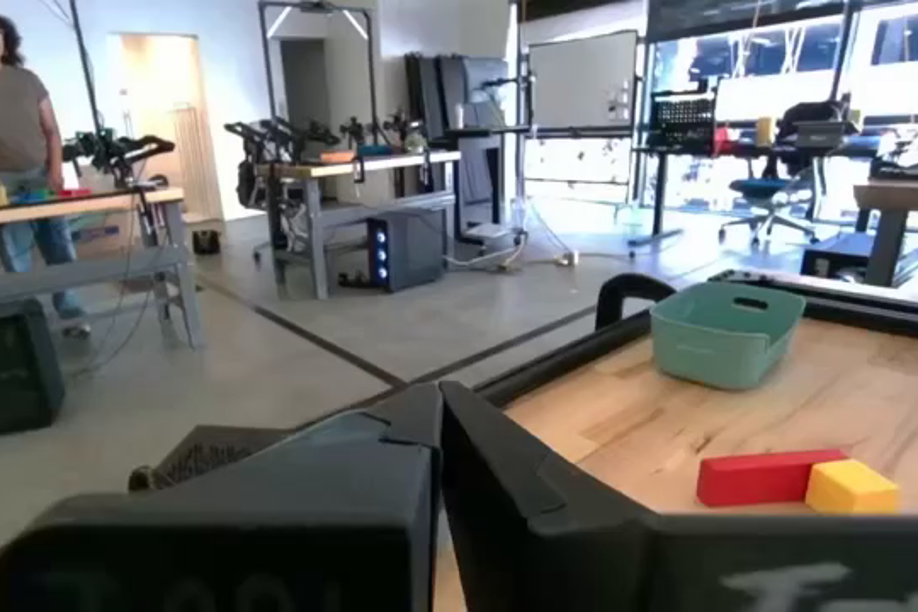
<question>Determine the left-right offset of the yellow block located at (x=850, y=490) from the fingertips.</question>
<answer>right: 266 mm</answer>
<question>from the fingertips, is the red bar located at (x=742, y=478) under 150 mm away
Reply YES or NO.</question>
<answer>NO</answer>
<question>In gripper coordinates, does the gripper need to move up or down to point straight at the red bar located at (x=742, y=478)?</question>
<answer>down</answer>
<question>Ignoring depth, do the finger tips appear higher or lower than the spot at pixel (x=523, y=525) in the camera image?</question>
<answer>higher</answer>
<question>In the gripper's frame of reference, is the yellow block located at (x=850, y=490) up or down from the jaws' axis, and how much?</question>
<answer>down: 155 mm</answer>
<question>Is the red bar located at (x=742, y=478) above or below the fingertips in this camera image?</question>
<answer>below</answer>
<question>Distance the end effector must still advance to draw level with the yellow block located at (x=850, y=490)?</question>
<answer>approximately 172 mm</answer>
